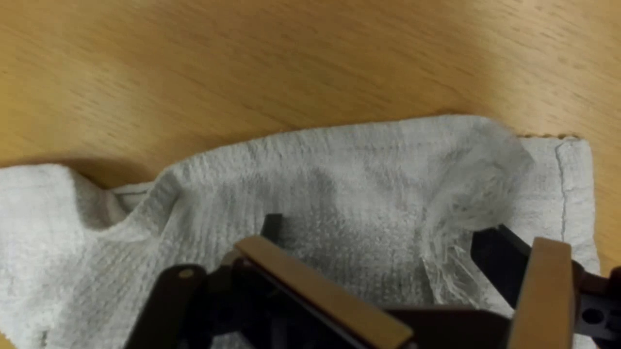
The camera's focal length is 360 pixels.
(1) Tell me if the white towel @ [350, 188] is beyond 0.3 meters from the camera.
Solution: No
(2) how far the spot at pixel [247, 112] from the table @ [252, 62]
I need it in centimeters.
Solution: Around 2.4 centimeters, point to point.
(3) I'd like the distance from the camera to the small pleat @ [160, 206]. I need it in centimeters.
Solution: The camera is 17.6 centimeters from the small pleat @ [160, 206].
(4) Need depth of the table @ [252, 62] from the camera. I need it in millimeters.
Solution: The depth is 171 millimeters.
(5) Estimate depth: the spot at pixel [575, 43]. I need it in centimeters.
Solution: The camera is 14.7 centimeters from the spot at pixel [575, 43].
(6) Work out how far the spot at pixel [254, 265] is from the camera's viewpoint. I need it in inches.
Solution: 4.3 inches, roughly.
